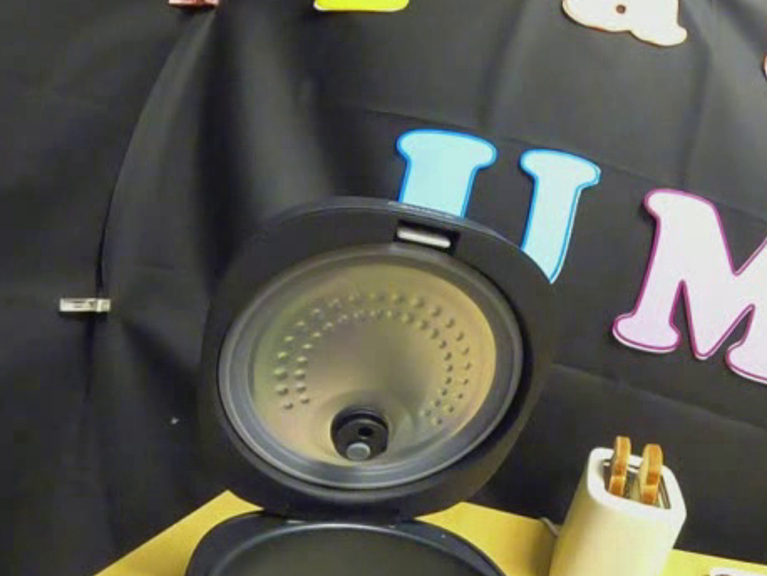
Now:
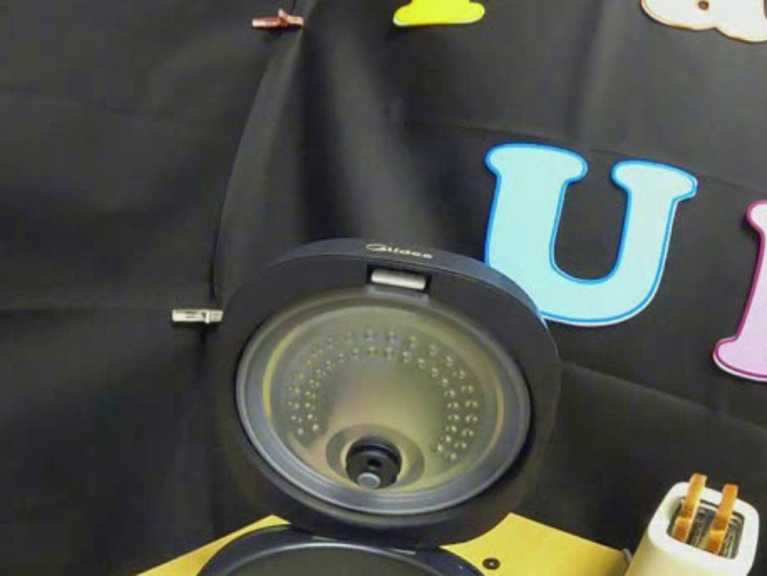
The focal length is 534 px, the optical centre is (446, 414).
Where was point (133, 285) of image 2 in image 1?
[21, 272]
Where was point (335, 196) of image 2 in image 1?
[238, 178]
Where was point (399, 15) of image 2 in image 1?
[321, 1]
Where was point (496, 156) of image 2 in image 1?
[408, 141]
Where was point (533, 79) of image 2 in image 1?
[449, 69]
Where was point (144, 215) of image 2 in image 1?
[39, 194]
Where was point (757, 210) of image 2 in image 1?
[654, 197]
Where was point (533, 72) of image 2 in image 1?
[450, 63]
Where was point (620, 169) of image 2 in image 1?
[528, 157]
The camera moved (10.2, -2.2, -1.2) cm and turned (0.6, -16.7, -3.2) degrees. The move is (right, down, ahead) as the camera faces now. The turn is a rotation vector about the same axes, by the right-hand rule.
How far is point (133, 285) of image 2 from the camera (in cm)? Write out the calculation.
In image 1: (21, 272)
Lens distortion: too large to triangulate
Depth by eye ≈ 78.9 cm
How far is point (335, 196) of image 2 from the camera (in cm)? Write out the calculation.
In image 1: (238, 178)
Lens distortion: too large to triangulate
Depth by eye ≈ 86.8 cm
